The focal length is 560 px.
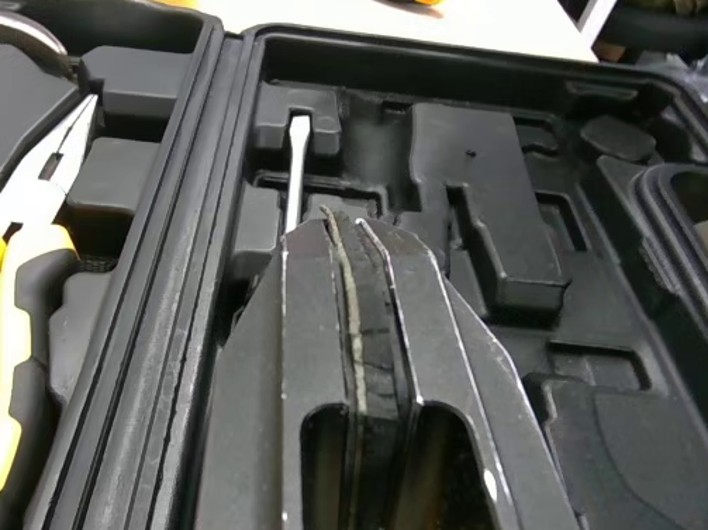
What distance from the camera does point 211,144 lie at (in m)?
0.17

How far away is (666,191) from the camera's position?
192 millimetres

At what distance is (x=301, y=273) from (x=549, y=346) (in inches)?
4.58

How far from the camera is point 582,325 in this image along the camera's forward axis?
0.558 ft

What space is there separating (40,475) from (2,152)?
103mm

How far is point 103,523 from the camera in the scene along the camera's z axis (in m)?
0.09

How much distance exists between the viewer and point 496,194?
0.610ft

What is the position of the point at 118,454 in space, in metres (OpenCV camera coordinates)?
(-0.045, 0.036, 0.101)

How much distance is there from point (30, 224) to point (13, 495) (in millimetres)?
74

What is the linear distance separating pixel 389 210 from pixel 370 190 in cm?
1.2

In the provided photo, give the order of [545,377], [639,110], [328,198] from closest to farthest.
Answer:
[545,377] → [328,198] → [639,110]

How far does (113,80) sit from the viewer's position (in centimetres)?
18.8

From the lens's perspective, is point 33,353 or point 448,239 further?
point 448,239

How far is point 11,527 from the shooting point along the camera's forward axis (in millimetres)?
94

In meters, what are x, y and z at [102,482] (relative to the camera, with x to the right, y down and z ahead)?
(-0.046, 0.040, 0.098)

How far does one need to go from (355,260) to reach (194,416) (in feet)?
0.20

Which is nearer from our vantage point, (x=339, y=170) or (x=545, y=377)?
(x=545, y=377)

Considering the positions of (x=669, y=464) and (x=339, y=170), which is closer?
(x=669, y=464)

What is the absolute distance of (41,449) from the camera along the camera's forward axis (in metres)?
0.10

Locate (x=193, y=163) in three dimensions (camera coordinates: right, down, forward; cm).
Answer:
(-4.9, -3.1, 16.5)

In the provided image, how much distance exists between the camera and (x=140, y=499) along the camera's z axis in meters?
0.10

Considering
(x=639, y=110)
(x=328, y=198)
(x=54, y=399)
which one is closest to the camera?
(x=54, y=399)
